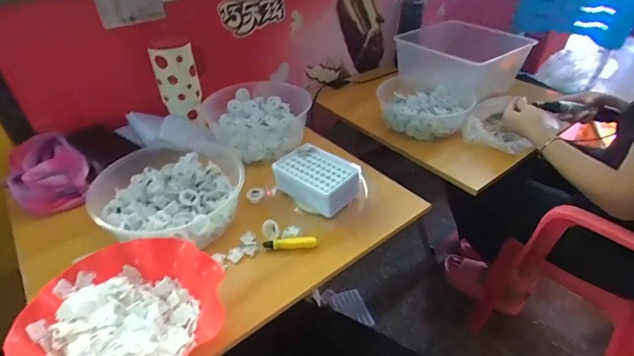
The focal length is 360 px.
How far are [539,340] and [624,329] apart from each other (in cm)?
26.5

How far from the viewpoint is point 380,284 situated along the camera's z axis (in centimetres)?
123.7

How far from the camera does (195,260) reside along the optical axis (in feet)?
1.656

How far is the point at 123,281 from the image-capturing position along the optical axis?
0.485 metres

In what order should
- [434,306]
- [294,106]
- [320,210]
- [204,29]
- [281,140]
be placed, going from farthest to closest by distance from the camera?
[434,306]
[204,29]
[294,106]
[281,140]
[320,210]

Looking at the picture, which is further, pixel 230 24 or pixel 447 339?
pixel 447 339

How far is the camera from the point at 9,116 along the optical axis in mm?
715

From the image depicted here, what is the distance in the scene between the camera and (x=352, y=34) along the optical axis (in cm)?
107.5

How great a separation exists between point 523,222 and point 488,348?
368mm

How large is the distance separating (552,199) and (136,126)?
0.994 meters

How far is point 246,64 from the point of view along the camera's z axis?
1093mm

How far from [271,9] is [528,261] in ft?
2.903

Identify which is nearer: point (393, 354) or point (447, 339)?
point (393, 354)

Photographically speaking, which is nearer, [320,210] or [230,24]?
[320,210]

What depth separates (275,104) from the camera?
83.0cm

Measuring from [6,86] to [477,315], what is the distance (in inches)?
53.71

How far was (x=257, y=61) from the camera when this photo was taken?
108.5 cm

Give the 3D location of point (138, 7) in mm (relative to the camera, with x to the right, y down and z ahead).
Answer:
(-365, -348, 739)

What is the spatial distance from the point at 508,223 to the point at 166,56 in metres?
0.984

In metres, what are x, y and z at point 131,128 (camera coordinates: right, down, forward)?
(-0.395, -0.106, 0.771)

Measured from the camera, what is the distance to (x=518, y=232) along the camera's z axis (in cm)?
104.7

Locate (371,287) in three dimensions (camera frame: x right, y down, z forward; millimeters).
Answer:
(186, 372, 1233)

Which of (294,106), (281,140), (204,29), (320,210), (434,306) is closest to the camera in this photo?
(320,210)
